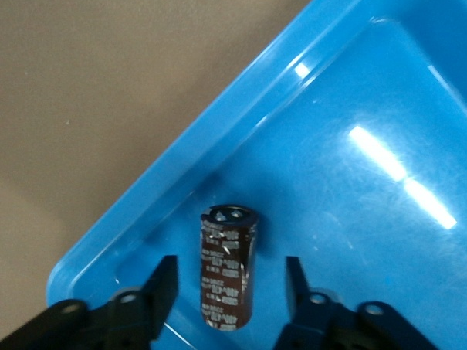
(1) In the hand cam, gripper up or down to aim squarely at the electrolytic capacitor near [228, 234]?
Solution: Up.
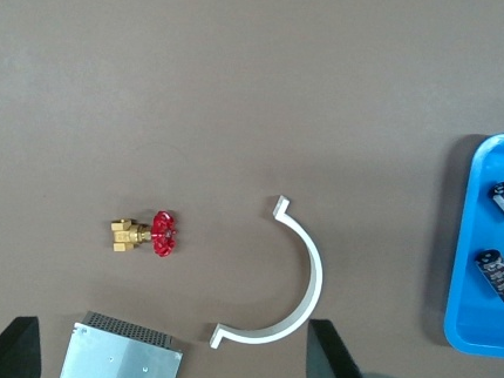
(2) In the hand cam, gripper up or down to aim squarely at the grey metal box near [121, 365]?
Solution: Down.
